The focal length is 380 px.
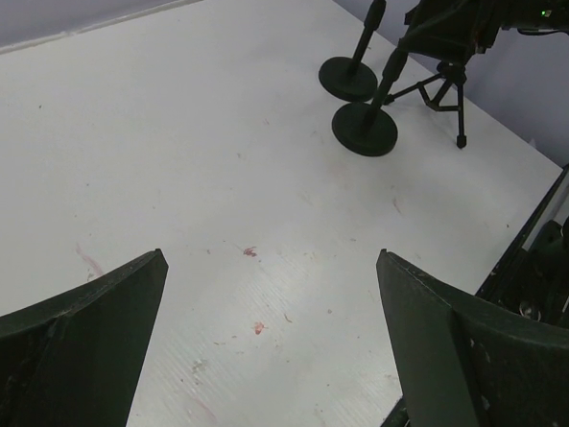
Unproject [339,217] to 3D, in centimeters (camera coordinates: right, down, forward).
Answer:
(7.5, 0.5, 51.5)

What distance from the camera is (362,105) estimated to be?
0.628m

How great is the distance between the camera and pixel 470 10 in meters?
0.388

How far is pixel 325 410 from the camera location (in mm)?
379

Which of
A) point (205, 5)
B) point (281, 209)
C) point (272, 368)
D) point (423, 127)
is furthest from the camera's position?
point (205, 5)

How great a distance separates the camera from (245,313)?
1.365 ft

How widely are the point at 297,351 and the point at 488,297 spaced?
0.275m

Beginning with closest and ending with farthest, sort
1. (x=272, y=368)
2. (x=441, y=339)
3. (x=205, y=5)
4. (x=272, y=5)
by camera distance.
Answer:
(x=441, y=339)
(x=272, y=368)
(x=205, y=5)
(x=272, y=5)

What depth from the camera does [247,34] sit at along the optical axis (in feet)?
2.304

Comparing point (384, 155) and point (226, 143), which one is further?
point (384, 155)

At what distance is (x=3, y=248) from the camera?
39.9 cm

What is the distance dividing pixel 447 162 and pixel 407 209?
0.142m

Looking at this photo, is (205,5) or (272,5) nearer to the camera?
(205,5)

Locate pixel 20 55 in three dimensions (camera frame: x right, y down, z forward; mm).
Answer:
(-393, -236, 555)

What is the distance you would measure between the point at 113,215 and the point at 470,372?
0.444 meters

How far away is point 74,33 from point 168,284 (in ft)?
1.538

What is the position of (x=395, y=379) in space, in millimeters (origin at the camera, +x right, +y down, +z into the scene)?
(123, 183, 411)

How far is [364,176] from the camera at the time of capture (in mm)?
566

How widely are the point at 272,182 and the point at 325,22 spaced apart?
454 millimetres

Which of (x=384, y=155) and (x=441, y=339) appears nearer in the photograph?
(x=441, y=339)

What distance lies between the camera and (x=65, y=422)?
0.084 meters

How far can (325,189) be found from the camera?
537 millimetres
